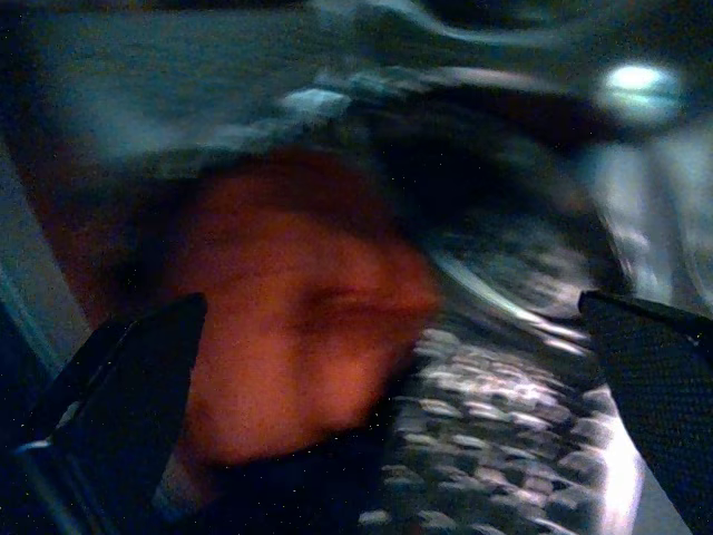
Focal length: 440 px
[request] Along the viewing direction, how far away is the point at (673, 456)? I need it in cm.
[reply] Approx. 7.9 centimeters
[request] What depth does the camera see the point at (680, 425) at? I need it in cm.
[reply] Approx. 7.7 centimeters
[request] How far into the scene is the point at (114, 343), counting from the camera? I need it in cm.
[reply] Approx. 7.0 centimeters
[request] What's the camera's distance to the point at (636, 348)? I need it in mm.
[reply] Approx. 86 millimeters
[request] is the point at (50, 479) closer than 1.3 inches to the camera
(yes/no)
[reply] No
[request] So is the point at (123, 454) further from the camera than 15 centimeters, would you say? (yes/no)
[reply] No
